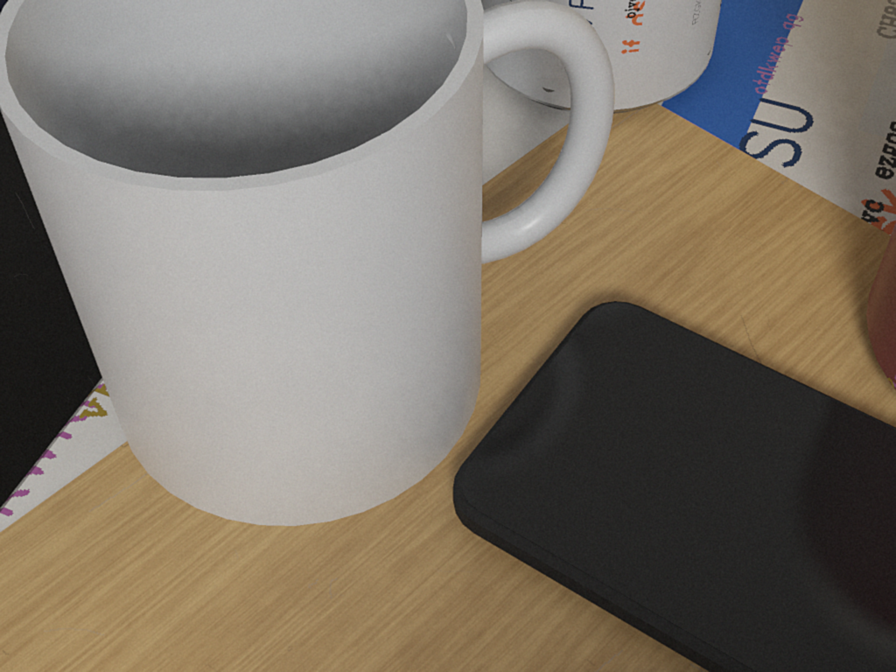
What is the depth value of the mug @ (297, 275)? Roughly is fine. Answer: 21 cm
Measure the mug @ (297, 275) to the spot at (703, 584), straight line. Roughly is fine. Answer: 11 cm
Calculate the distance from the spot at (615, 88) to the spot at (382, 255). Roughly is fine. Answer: 16 cm
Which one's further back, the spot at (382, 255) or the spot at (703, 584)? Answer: the spot at (703, 584)
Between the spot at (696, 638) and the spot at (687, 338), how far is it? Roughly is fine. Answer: 8 cm
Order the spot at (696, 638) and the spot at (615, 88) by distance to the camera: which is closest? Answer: the spot at (696, 638)
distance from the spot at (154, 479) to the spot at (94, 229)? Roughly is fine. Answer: 9 cm
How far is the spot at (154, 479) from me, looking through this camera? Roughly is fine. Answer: 28 cm
